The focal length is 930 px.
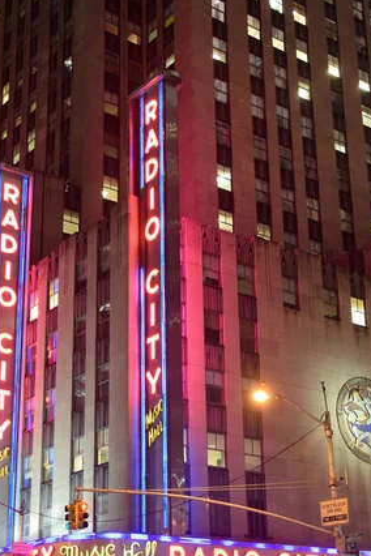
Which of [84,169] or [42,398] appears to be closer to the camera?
[42,398]

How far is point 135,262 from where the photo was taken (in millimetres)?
55188

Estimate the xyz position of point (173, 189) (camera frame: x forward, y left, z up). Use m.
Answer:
(54.27, 0.72, 5.12)

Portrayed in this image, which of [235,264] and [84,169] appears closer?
[235,264]

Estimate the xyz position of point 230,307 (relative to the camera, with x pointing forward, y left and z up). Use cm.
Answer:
(5787, -281, -184)

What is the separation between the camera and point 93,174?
245 feet

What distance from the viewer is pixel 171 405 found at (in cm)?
4960

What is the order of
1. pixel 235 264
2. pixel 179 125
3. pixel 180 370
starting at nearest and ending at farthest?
1. pixel 180 370
2. pixel 235 264
3. pixel 179 125

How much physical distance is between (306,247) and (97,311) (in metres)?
22.1

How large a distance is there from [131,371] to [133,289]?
516 cm

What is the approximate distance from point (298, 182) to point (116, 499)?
33758 mm

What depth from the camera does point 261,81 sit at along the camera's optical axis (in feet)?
252

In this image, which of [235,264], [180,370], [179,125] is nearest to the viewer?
[180,370]

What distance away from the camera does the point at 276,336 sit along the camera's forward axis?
196 feet

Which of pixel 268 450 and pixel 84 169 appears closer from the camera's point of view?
pixel 268 450

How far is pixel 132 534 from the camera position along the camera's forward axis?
4506cm

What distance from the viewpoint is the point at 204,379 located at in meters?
54.8

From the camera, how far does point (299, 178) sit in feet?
248

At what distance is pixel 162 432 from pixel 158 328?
5.88 metres

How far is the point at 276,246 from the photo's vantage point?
62.4 meters

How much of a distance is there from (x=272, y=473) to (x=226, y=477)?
3387 millimetres

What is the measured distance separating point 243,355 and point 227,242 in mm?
7449

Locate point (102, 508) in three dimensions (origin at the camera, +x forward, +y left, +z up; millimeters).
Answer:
(53368, 4826, -13404)
